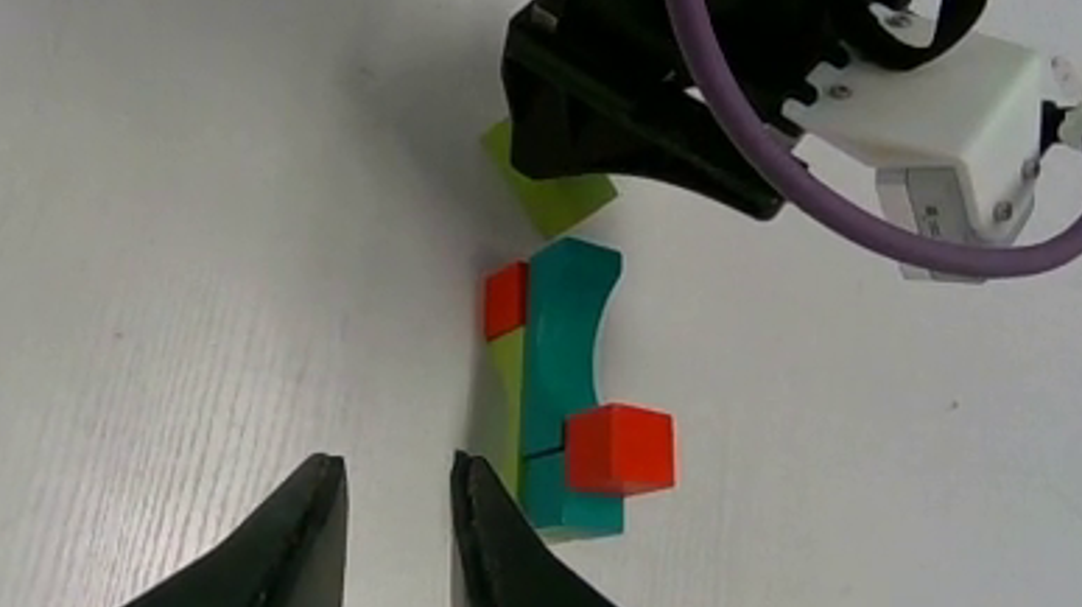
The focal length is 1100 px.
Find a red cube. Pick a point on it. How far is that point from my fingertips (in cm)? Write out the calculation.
Where the fingertips would meet: pixel (396, 485), depth ≈ 14.9 cm
Red cube: pixel (622, 448), depth ≈ 34.0 cm
Ahead = object depth − fingertip depth = 34.0 − 14.9 = 19.1 cm
Right of the fingertips ≈ 6.2 cm
Down from the fingertips ≈ 1.0 cm
Distance = √(ahead² + right² + down²) = √(19.1² + 6.2² + 1.0²) = 20.1 cm
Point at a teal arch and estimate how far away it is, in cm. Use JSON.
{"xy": [571, 348], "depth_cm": 38.2}
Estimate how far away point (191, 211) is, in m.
0.371
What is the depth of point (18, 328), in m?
0.335
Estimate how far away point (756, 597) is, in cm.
44.6
